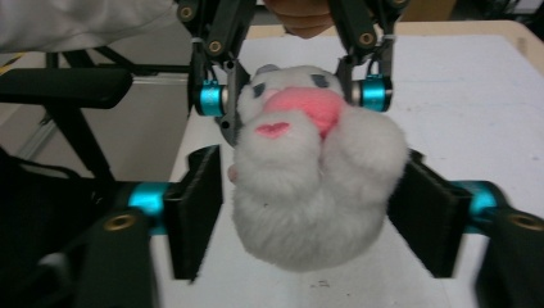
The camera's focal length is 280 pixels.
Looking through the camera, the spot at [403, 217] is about 3.5 in away.
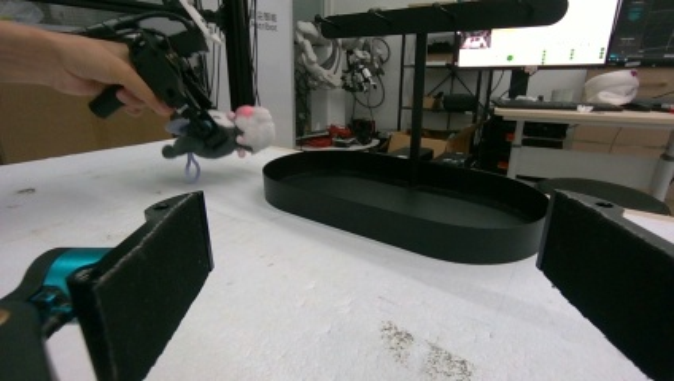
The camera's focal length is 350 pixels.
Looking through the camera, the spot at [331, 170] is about 18.5 in away.
